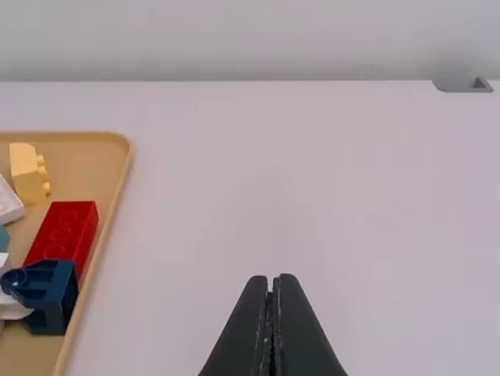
Estimate how far the tan tray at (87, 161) sits to the left or right of the gripper tips. (in millimetres) Reply in plain English.

That's 161 millimetres to the left.

Looking at the image, is the red block at (65, 237) situated on the gripper's left or right? Reply in plain English.

Going by the photo, left.

What is the depth gap between the gripper fingertips and the red block at (65, 237), along the approach direction only, in millimetres? Reply in plain English.

About 189 millimetres along the axis.

Would moving the gripper 500 millimetres in its pointing direction leave it still before the tan tray? Reply YES or NO.

NO

